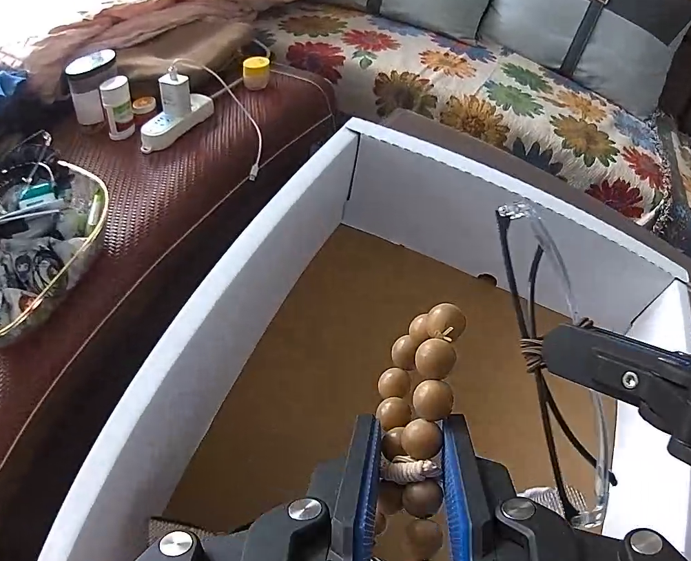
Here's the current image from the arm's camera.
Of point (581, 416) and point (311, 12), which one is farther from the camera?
As for point (311, 12) and point (581, 416), the farther away is point (311, 12).

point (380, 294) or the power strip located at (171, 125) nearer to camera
Out of point (380, 294) and the power strip located at (171, 125), closest to the camera is point (380, 294).

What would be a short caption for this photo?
Gripper holding beads over a box

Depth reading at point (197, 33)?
The camera depth at point (197, 33) is 71.1 cm.

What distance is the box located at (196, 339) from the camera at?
In this image, the depth of the box located at (196, 339) is roughly 21.1 cm.

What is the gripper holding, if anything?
The gripper is holding a string of round brown beads.

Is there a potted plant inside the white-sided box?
No, there is no potted plant inside the box.

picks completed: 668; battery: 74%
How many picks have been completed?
668 picks have been completed.

